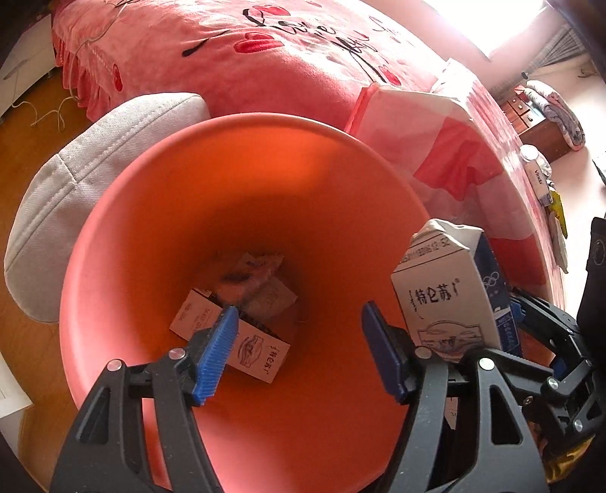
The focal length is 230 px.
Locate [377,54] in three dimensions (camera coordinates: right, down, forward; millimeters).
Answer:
(150, -372, 315)

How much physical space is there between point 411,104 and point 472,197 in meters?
0.08

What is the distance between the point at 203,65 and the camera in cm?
18.3

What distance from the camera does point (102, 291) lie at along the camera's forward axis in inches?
2.67

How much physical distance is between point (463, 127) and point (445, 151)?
0.02 metres

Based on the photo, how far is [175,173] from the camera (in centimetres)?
9.5

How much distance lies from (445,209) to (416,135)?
2.44 inches

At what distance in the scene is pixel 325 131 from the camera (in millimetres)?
124

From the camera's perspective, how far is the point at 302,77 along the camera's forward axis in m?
0.18

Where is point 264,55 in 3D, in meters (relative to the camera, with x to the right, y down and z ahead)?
(-0.036, -0.198, 0.177)

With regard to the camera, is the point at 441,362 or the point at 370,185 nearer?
the point at 441,362

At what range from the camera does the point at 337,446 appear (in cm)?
11.1

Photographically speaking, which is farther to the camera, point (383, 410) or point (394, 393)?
point (383, 410)

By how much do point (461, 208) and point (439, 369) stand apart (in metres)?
0.14

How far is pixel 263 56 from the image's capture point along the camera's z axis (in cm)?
17.7

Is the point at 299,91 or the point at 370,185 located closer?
the point at 370,185

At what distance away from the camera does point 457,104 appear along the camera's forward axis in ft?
0.36

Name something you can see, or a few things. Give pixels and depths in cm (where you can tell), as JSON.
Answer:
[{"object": "checked cloth", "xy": [454, 152], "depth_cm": 11.9}, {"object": "orange bin", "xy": [125, 212], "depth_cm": 7.6}, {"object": "small carton", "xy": [251, 351]}]
